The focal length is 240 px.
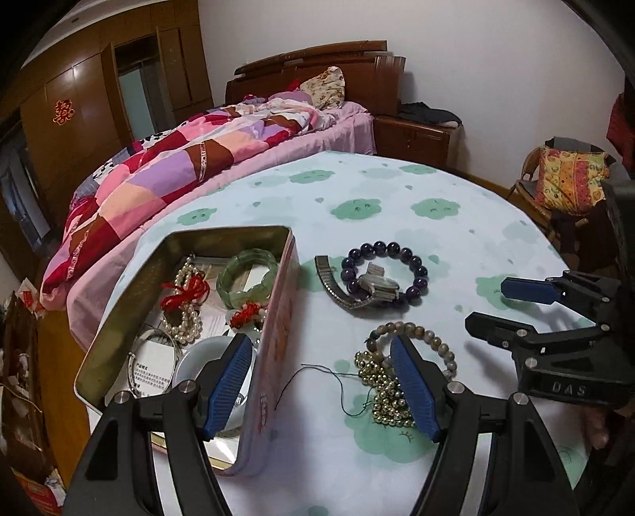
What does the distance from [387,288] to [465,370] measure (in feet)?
0.293

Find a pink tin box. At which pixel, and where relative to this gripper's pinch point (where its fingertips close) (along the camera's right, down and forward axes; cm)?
(278,330), offset (-2.8, 0.3, 3.0)

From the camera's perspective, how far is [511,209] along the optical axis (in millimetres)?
269

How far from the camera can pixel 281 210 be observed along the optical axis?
0.316 m

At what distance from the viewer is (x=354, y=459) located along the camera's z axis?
117 millimetres

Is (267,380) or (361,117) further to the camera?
(361,117)

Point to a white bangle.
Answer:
[191,357]

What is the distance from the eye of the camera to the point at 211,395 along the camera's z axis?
0.071 metres

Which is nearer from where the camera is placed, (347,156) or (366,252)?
(366,252)

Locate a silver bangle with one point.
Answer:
(152,357)

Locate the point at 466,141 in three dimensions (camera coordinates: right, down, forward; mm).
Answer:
(1065, -959, 1351)

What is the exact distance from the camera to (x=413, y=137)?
1273 mm

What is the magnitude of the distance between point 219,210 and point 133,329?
21.3cm

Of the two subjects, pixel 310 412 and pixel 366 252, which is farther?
pixel 366 252

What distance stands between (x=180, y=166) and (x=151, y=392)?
0.869 meters

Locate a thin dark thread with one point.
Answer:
(341, 386)

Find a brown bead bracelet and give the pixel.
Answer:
(429,337)

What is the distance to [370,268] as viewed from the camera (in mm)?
224

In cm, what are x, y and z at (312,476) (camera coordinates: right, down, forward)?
(-0.5, 12.3, 11.0)

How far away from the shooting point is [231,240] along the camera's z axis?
236mm

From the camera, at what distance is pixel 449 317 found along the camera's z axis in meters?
0.183

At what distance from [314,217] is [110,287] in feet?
2.389

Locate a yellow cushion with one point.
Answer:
[568, 179]
